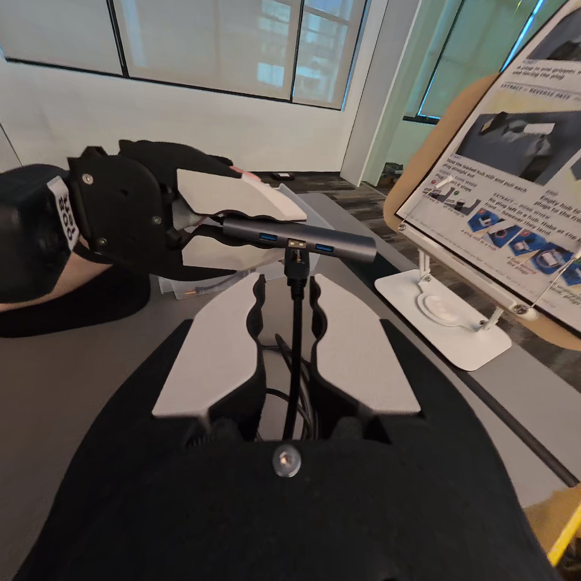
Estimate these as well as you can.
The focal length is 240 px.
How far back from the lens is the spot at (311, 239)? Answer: 17.2 centimetres.
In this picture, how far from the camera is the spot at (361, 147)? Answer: 310.0 centimetres.
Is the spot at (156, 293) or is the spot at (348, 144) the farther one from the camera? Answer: The spot at (348, 144).
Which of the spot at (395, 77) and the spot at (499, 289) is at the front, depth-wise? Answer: The spot at (499, 289).
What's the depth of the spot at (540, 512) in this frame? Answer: 21.8 centimetres.
